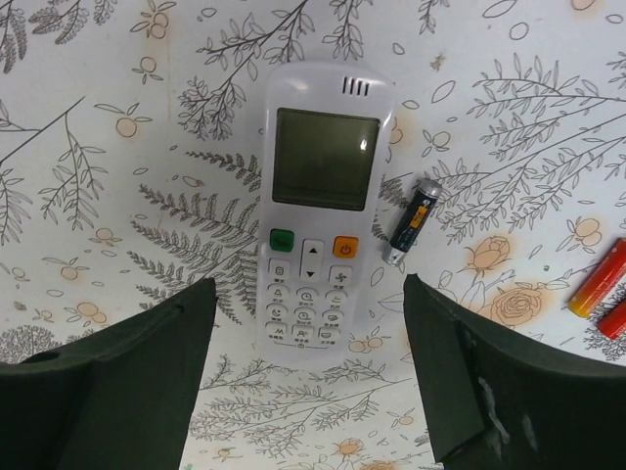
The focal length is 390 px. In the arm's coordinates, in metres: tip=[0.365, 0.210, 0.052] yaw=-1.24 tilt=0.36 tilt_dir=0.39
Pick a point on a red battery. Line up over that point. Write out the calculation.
Red battery: at (609, 327)
Spot straight below the gripper: (311, 266)
Error right in the image ~ 0.156 m
Error up in the image ~ -0.049 m
Image right, in the arm's axes = (cos(yaw), sin(yaw)) = (cos(-1.24), sin(-1.24)) = (0.325, -0.946)
Image up, in the arm's axes = (-sin(yaw), cos(yaw)) = (0.946, 0.325)
Move = error right * image right + error up * image up = 0.156 * (0.325, -0.946) + (-0.049) * (0.946, 0.325) = (0.004, -0.164) m
New position = tip + move = (0.365, 0.210) + (0.004, -0.164) = (0.369, 0.046) m
Distance to move = sqrt(0.004**2 + (-0.164)**2) = 0.164 m
Lined up already (within 0.02 m)? 0.164 >= 0.02, so no
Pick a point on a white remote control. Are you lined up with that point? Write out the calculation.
White remote control: at (329, 112)
Spot straight below the gripper: (311, 266)
Error right in the image ~ 0.007 m
Error up in the image ~ 0.063 m
Image right, in the arm's axes = (cos(yaw), sin(yaw)) = (cos(-1.24), sin(-1.24)) = (0.325, -0.946)
Image up, in the arm's axes = (-sin(yaw), cos(yaw)) = (0.946, 0.325)
Move = error right * image right + error up * image up = 0.007 * (0.325, -0.946) + 0.063 * (0.946, 0.325) = (0.062, 0.014) m
New position = tip + move = (0.365, 0.210) + (0.062, 0.014) = (0.427, 0.224) m
Distance to move = sqrt(0.062**2 + 0.014**2) = 0.064 m
Lined up (within 0.02 m)? 0.064 >= 0.02, so no
